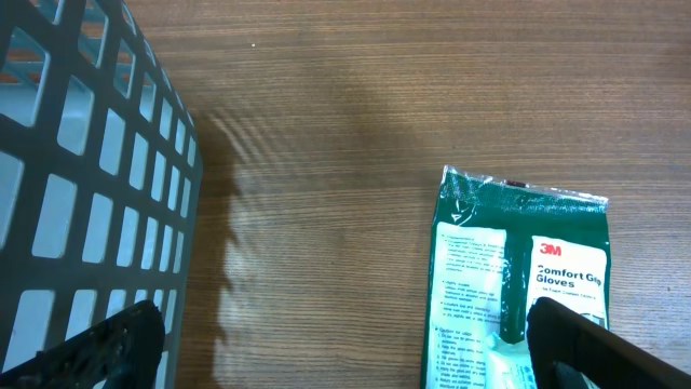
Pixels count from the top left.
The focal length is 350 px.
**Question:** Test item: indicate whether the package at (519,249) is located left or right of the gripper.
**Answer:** right

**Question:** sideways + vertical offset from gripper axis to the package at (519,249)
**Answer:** right 12.9 cm and down 7.8 cm

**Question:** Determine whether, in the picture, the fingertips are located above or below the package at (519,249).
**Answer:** below

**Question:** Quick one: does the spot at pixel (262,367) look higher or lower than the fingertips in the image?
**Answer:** lower

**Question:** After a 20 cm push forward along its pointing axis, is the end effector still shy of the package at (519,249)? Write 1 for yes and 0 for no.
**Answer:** 0

